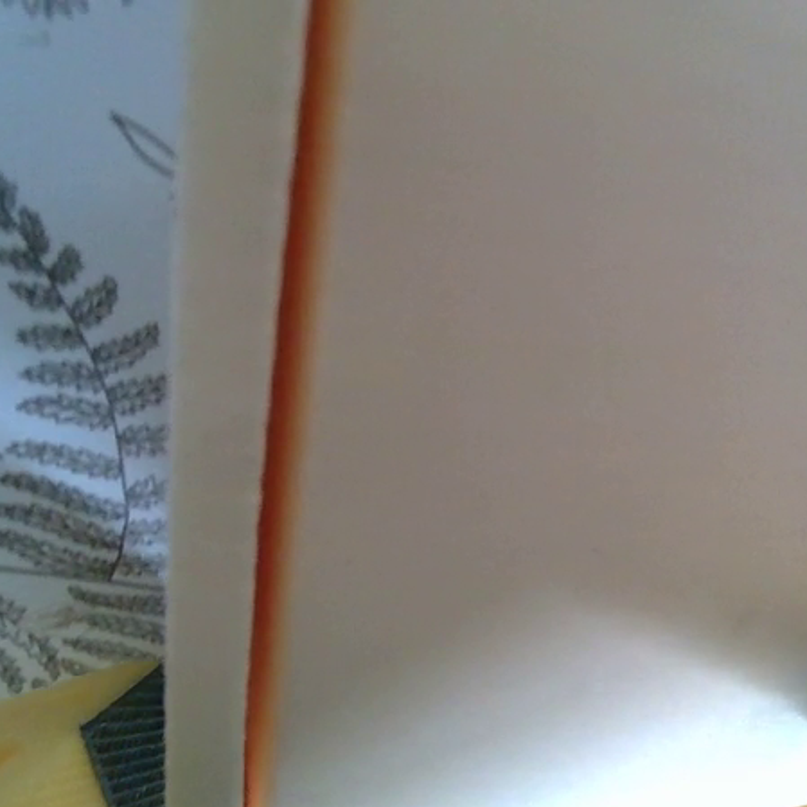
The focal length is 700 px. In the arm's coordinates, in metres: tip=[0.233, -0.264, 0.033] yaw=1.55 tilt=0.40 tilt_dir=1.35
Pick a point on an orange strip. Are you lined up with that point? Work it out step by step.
Orange strip: at (322, 36)
Spot straight below the gripper: (497, 667)
Gap right in the image ≈ -0.011 m
Gap up in the image ≈ 0.077 m
Image right, in the arm's axes = (cos(yaw), sin(yaw)) = (cos(1.55), sin(1.55)) = (0.021, 1.000)
Image up, in the arm's axes = (-sin(yaw), cos(yaw)) = (-1.000, 0.021)
Move = gap right × image right + gap up × image up = -0.011 × (0.021, 1.000) + 0.077 × (-1.000, 0.021) = (-0.077, -0.009) m
Goal = tip + move = (0.233, -0.264) + (-0.077, -0.009) = (0.156, -0.273) m
Length of the move = √((-0.077)² + (-0.009)²) = 0.078 m
Lined up (within 0.02 m)? 0.078 ≥ 0.02, so no
